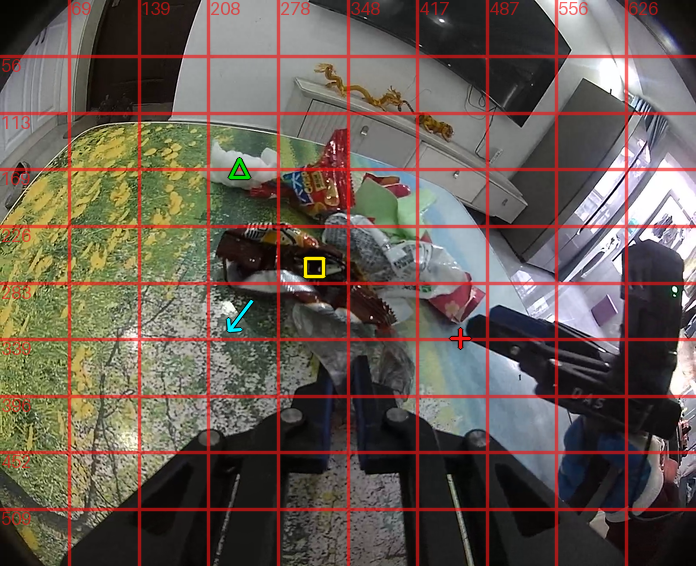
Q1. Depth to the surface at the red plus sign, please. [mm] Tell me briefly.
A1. Somewhere near 199 mm.

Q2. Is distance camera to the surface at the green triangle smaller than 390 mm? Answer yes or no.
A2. Yes.

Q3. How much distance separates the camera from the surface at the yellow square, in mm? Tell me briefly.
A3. 131 mm, roughly.

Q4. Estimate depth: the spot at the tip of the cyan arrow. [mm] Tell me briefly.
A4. Approximately 130 mm.

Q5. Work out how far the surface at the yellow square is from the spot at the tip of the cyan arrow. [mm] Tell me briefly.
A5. Straight line: 56 mm.

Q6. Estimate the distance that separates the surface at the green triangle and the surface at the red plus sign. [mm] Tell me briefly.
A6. Somewhere around 220 mm.

